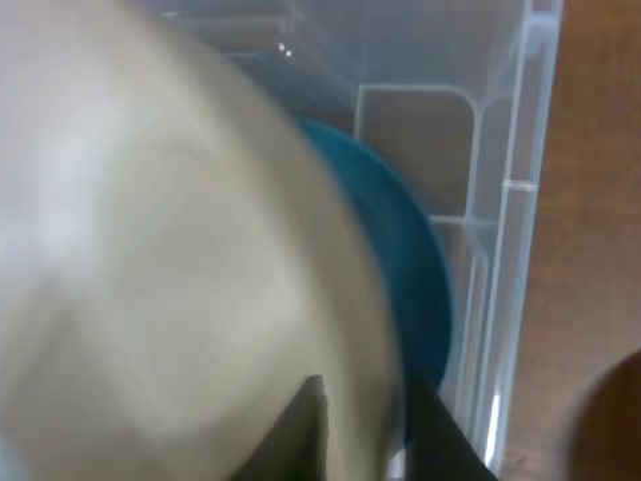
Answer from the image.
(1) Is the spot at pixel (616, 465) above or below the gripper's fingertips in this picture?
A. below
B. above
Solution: A
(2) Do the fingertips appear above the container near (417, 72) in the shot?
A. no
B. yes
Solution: A
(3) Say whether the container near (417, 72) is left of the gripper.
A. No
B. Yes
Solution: A
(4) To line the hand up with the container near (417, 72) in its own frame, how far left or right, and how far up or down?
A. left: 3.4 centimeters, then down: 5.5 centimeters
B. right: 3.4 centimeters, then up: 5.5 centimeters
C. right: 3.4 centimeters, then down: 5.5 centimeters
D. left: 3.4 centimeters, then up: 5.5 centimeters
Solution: B
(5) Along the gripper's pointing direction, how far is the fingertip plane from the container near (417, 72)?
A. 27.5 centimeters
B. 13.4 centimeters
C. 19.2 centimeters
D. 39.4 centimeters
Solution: C
